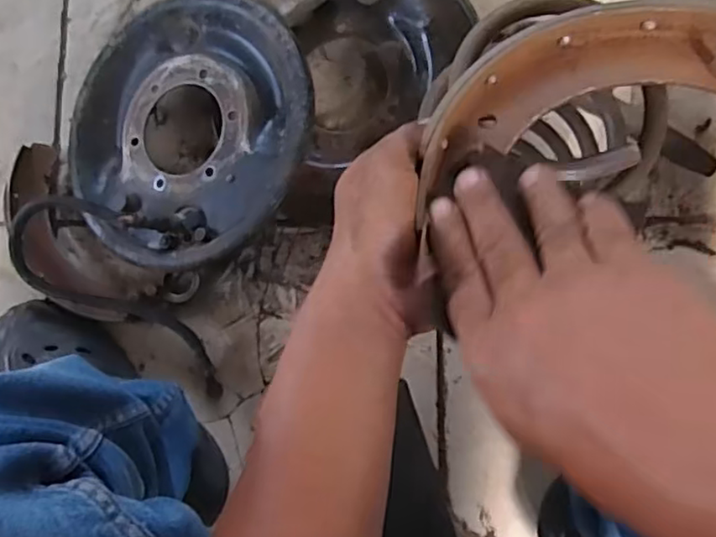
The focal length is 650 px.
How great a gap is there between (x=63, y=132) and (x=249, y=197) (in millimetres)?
253

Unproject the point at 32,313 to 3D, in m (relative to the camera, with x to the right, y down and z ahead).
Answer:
(-0.322, 0.044, 0.613)

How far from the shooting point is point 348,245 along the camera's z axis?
0.304 meters

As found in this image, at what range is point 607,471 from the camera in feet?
0.722

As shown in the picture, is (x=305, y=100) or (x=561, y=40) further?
(x=305, y=100)

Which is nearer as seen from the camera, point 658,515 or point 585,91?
point 658,515

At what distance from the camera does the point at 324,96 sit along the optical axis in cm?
68.2

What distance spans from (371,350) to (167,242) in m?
0.361

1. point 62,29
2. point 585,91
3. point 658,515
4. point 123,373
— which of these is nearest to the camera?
point 658,515

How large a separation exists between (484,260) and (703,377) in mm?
93

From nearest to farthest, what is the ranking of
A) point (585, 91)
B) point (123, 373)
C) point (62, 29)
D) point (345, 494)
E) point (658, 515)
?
point (658, 515)
point (345, 494)
point (585, 91)
point (123, 373)
point (62, 29)

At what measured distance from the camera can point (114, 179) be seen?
649 millimetres

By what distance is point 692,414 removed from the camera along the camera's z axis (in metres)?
0.211

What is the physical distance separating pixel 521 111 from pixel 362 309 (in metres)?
0.135

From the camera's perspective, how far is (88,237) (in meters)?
0.658

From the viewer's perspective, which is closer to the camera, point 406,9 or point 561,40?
point 561,40

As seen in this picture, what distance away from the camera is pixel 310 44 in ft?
2.147

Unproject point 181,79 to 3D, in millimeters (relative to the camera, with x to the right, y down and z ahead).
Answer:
(-176, -189, 631)

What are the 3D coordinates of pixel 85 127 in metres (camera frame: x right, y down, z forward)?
(-0.286, -0.147, 0.654)

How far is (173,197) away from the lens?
24.37 inches

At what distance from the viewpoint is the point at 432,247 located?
11.63 inches

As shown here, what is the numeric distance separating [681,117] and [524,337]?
53.0 cm

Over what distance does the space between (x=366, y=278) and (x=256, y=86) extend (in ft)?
1.201
